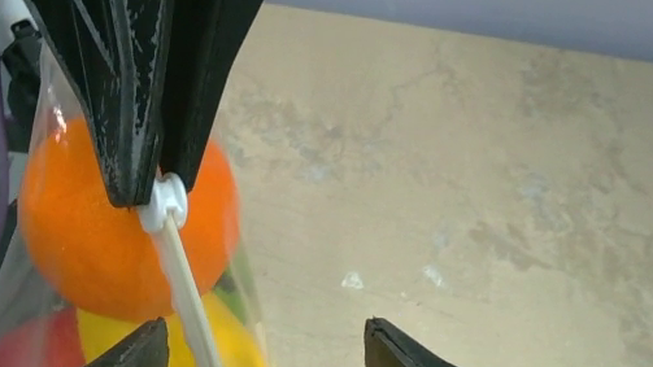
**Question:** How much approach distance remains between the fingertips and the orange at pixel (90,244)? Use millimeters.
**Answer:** 25 millimeters.

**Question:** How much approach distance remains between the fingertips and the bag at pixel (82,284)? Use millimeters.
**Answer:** 20 millimeters.

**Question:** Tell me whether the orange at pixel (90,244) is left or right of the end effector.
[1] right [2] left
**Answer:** 2

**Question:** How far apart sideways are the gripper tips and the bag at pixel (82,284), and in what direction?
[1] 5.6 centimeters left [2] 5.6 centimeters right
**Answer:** 1

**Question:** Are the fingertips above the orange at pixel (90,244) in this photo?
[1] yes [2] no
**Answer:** 2

